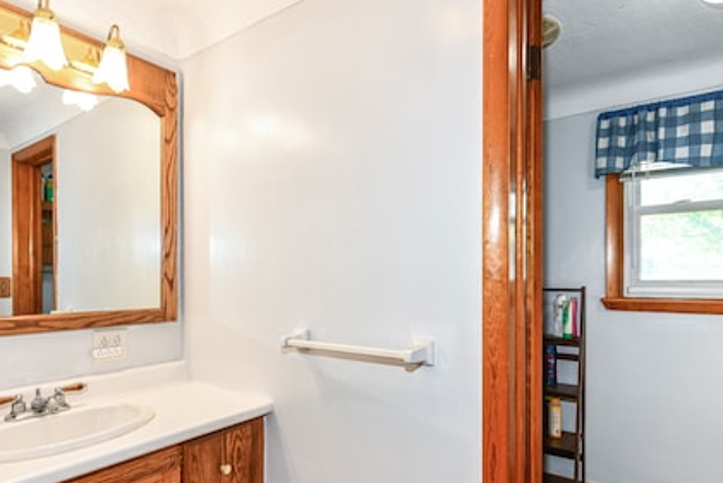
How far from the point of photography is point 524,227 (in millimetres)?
1104

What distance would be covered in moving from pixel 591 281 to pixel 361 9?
195 centimetres

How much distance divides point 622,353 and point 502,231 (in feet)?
5.94

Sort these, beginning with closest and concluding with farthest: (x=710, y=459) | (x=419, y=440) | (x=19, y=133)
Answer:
(x=419, y=440) → (x=19, y=133) → (x=710, y=459)

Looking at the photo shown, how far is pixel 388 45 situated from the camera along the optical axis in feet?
4.15

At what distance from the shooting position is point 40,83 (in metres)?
1.48

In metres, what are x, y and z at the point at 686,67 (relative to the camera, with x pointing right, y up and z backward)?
(1.63, 0.86, -2.22)

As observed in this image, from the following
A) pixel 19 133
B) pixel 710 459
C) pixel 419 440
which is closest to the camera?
pixel 419 440

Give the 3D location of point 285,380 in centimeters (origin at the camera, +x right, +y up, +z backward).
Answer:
(-26, -48, -146)

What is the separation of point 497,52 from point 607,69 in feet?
5.24

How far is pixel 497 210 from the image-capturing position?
1.05 metres

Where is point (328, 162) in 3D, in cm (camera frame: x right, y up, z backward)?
(-10, 24, -137)

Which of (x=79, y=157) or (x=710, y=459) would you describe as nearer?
(x=79, y=157)

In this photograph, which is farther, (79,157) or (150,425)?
(79,157)

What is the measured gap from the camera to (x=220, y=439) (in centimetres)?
133

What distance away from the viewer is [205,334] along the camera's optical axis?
1725 mm

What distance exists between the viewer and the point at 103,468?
3.45 feet

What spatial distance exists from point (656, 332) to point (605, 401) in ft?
1.55

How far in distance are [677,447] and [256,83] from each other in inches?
103

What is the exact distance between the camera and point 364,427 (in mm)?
1254

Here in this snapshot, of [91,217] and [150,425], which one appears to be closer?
[150,425]

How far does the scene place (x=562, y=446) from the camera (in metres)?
2.21

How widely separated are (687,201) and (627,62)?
0.78 meters
